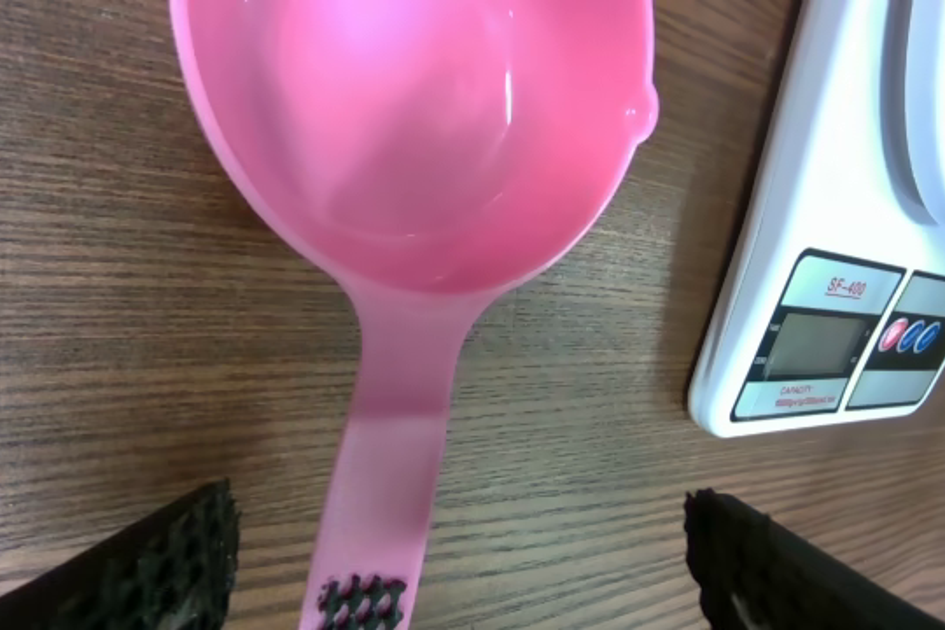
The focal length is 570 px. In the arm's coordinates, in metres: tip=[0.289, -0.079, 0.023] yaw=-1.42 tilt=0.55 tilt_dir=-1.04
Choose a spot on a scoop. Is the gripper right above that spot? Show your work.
Scoop: pixel (426, 125)
Spot straight below the gripper: (455, 501)
Offset right in the picture ≈ 0.007 m (measured parallel to the ground, though from here the point appears left of the landing spot)
Offset up in the picture ≈ 0.065 m
Picture right, in the arm's axes = (cos(yaw), sin(yaw)) = (cos(-1.42), sin(-1.42)) = (0.150, -0.989)
Picture up, in the arm's axes = (-sin(yaw), cos(yaw)) = (0.989, 0.150)
Move = offset right × picture right + offset up × picture up = 0.007 × (0.150, -0.989) + 0.065 × (0.989, 0.150) = (0.065, 0.003) m
Target = tip + move = (0.289, -0.079) + (0.065, 0.003) = (0.354, -0.076) m
Distance to move = √(0.065² + 0.003²) = 0.065 m
Lined up (within 0.02 m)? 0.065 ≥ 0.02, so no
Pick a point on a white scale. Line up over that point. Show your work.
White scale: pixel (884, 216)
Spot straight below the gripper: (455, 501)
Offset right in the picture ≈ 0.152 m
Offset up in the picture ≈ 0.045 m
Picture right, in the arm's axes = (cos(yaw), sin(yaw)) = (cos(-1.42), sin(-1.42)) = (0.150, -0.989)
Picture up, in the arm's axes = (-sin(yaw), cos(yaw)) = (0.989, 0.150)
Move = offset right × picture right + offset up × picture up = 0.152 × (0.150, -0.989) + 0.045 × (0.989, 0.150) = (0.067, -0.144) m
Target = tip + move = (0.289, -0.079) + (0.067, -0.144) = (0.356, -0.223) m
Distance to move = √(0.067² + (-0.144)²) = 0.159 m
Lined up before moving (within 0.02 m)? 0.159 ≥ 0.02, so no
